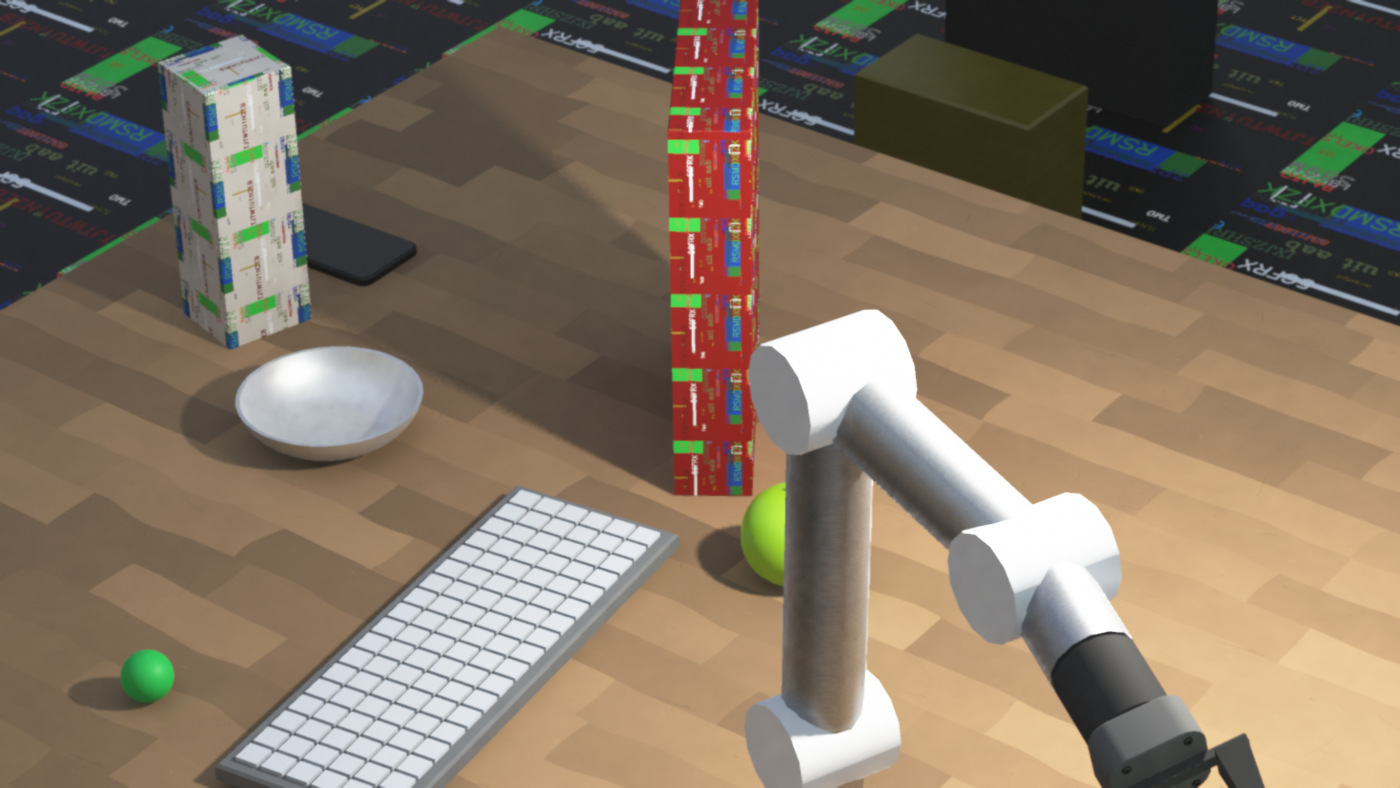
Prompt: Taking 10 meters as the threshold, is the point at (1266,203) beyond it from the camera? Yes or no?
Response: no

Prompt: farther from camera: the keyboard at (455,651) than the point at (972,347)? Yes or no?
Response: no

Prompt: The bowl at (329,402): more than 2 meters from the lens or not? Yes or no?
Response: yes

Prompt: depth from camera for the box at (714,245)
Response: ~2.34 meters

